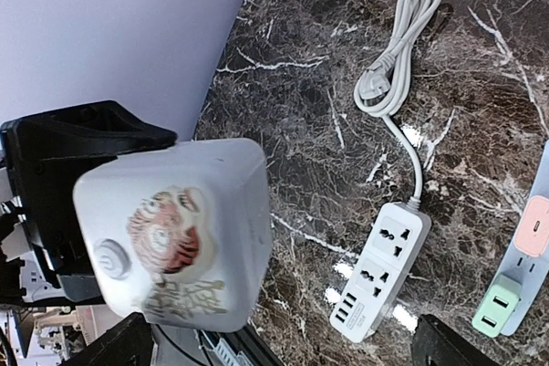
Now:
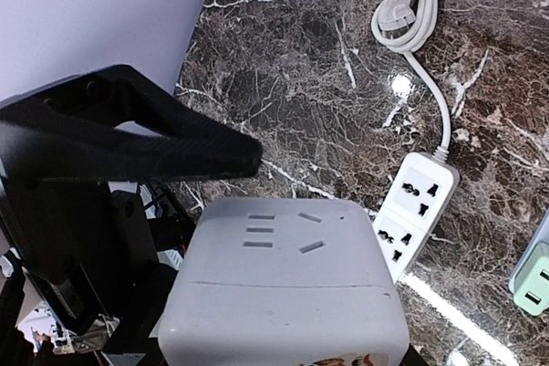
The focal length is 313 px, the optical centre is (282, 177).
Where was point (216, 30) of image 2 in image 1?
[227, 93]
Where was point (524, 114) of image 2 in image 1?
[486, 163]
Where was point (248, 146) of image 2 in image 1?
moved
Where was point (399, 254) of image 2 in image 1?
[379, 290]
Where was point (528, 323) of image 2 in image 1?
[501, 350]
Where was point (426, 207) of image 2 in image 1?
[400, 249]
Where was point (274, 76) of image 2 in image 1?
[276, 137]
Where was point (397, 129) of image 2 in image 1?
[378, 183]
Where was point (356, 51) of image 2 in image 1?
[344, 116]
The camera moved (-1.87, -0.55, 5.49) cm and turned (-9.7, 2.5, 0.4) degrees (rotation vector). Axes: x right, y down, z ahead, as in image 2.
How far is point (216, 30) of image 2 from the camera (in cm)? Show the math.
Match in image 1: (227, 93)
Lens distortion: too large to triangulate
Estimated depth ≈ 47.9 cm
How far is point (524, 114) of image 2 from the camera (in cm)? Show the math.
Match in image 1: (486, 163)
Lens distortion: too large to triangulate
Estimated depth ≈ 20.6 cm
